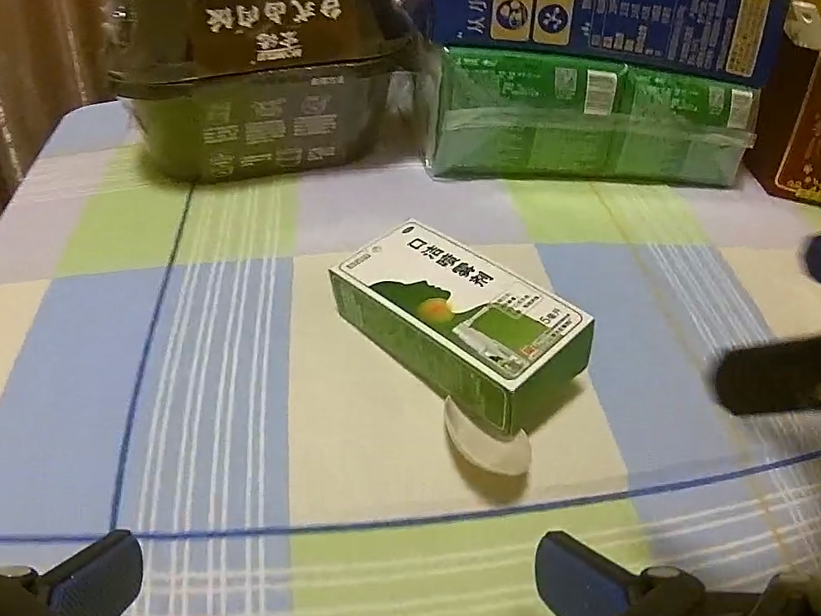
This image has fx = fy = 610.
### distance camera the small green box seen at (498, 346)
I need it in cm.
23.6 cm.

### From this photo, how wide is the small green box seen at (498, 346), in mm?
63 mm.

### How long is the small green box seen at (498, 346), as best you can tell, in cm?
12.0 cm.

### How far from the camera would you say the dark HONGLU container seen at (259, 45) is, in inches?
12.4 in.

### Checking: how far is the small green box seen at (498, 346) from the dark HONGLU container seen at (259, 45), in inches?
9.0 in.

